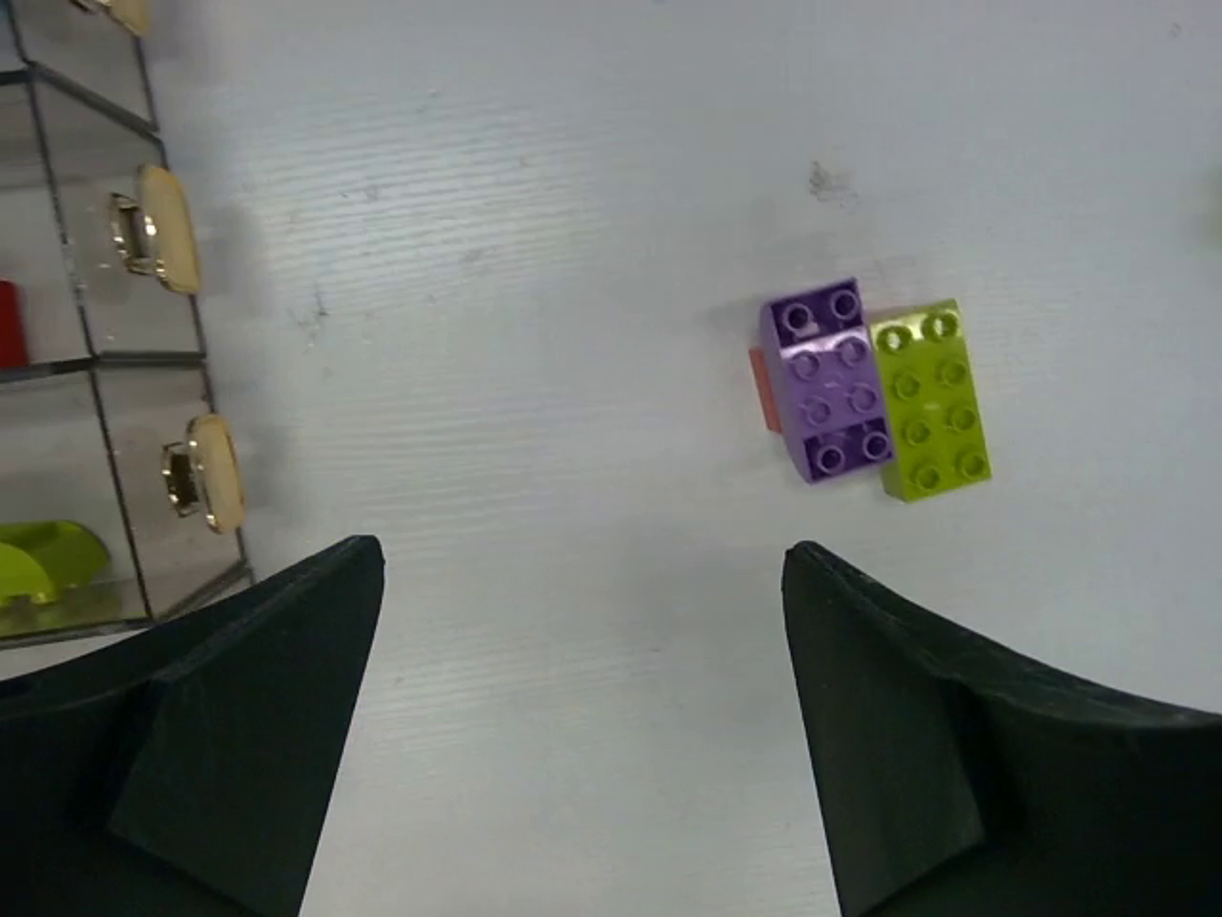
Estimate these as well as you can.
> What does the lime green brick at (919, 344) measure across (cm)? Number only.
3.1
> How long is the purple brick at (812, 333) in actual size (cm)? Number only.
6.1
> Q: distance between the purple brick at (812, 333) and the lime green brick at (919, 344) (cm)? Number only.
3.7
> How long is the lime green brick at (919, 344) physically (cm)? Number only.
6.1
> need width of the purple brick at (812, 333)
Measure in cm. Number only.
3.4
